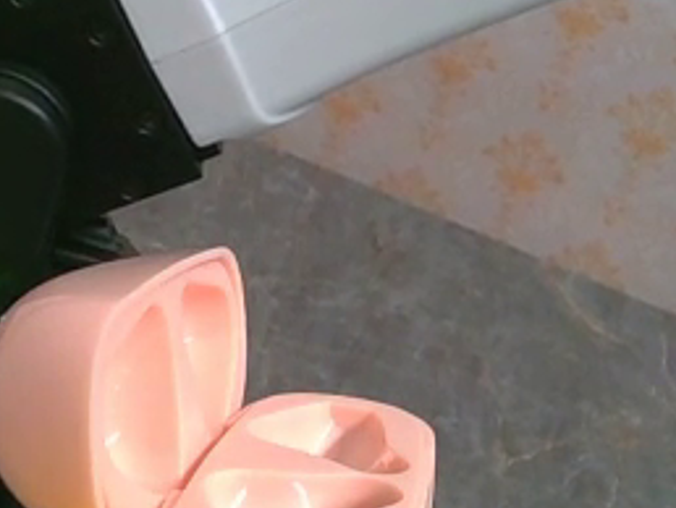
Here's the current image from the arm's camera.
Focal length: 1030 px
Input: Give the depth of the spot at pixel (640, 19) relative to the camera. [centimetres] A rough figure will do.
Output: ~68 centimetres
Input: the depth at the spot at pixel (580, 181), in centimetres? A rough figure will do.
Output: ~74 centimetres
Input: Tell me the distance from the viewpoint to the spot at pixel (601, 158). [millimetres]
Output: ~726 millimetres
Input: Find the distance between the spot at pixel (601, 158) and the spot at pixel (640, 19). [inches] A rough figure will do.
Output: ~4 inches
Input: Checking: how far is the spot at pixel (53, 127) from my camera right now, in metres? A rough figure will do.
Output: ~0.21 metres
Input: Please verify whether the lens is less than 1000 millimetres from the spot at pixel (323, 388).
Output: yes
